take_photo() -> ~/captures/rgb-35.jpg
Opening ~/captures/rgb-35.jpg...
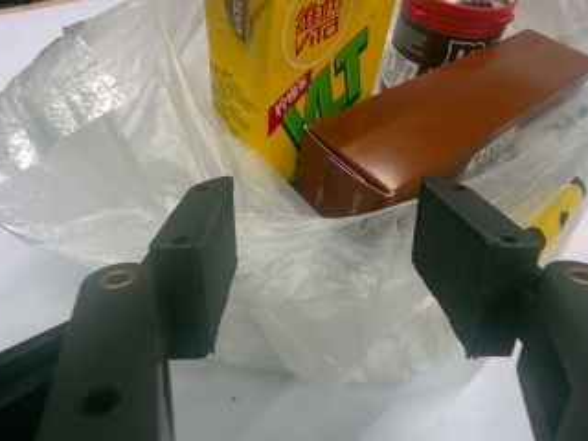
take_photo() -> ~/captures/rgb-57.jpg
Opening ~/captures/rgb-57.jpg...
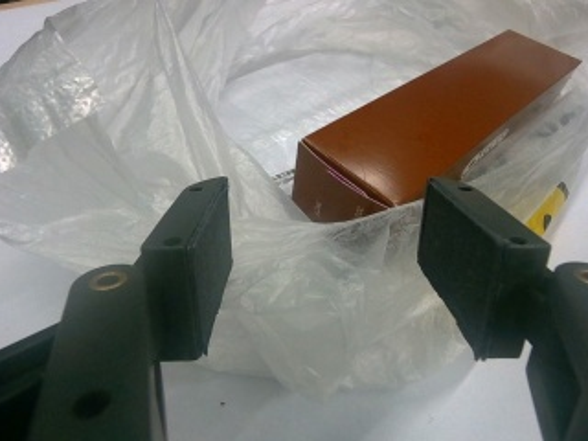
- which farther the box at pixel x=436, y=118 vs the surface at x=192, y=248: box at pixel x=436, y=118
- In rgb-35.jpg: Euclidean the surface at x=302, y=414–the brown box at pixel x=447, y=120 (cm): 13.6
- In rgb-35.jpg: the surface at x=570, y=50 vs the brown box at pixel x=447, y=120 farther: surface at x=570, y=50
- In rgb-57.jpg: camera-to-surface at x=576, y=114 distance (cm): 22.6
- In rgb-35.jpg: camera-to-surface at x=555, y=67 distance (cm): 21.4
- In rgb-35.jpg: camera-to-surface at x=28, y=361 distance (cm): 6.7
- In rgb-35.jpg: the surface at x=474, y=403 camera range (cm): 15.1
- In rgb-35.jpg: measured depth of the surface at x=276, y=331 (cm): 14.4
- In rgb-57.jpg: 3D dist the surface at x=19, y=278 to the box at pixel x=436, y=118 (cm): 19.9
